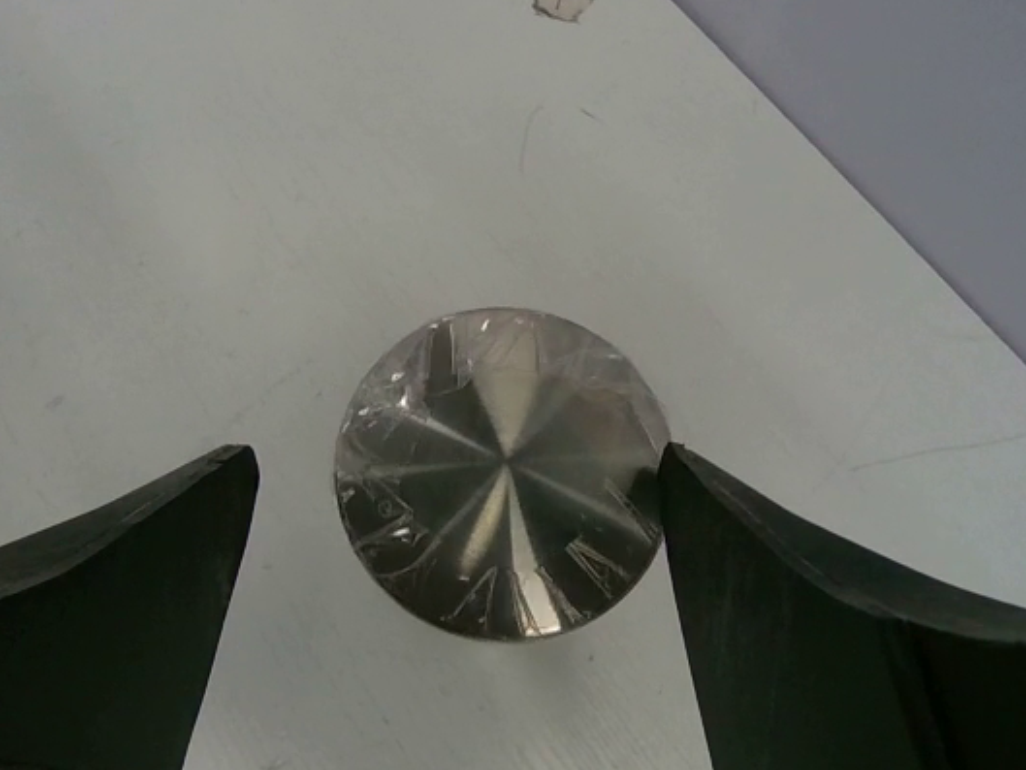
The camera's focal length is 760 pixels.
[request] Looking at this photo, is the small scrap or the flat grey metal lid farther from where the picture was taken?
1) the flat grey metal lid
2) the small scrap
[reply] 2
[request] I need the width of the flat grey metal lid.
1) 6.4cm
2) 15.8cm
3) 10.1cm
[reply] 1
[request] How far is the flat grey metal lid located at (x=503, y=472) away from the small scrap located at (x=559, y=2)?
1) 32.7cm
2) 19.8cm
[reply] 1
